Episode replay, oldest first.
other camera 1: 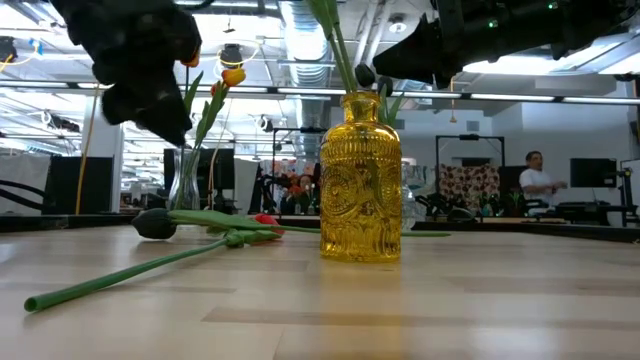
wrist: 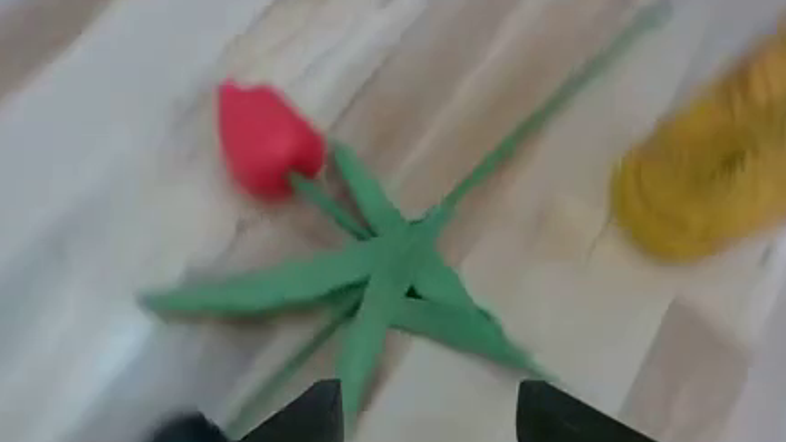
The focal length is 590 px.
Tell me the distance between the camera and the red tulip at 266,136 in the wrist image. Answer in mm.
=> 204 millimeters.
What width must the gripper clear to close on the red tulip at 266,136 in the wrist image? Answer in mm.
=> 38 millimeters.
